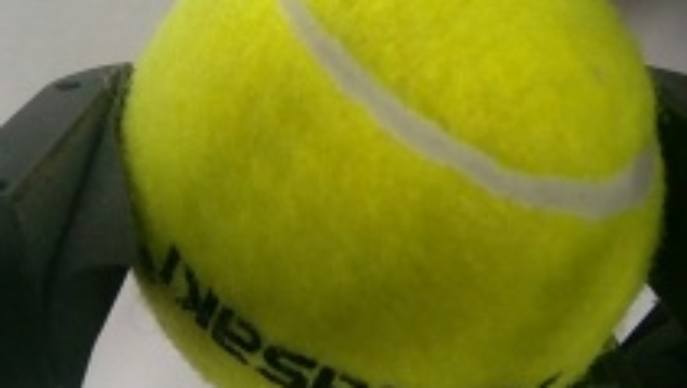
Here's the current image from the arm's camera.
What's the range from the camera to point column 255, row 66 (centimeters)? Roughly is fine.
approx. 8 cm

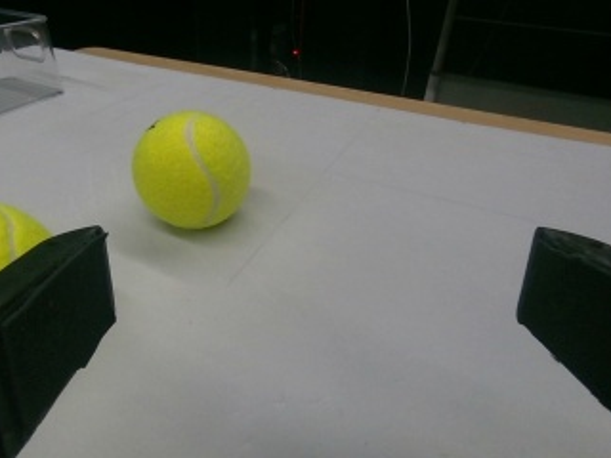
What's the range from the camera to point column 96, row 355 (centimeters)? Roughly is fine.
approx. 17 cm

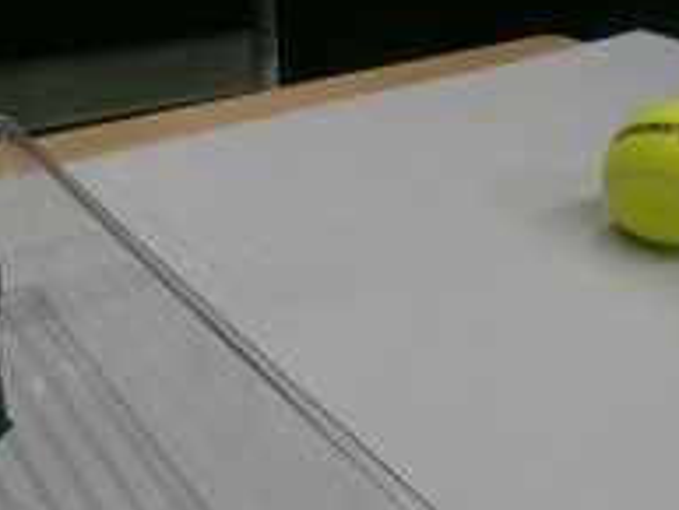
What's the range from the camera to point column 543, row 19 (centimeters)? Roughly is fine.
approx. 134 cm

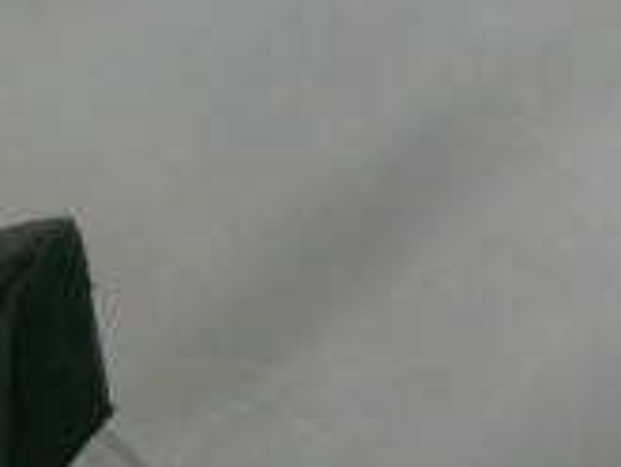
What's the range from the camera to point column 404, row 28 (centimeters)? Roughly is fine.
approx. 18 cm

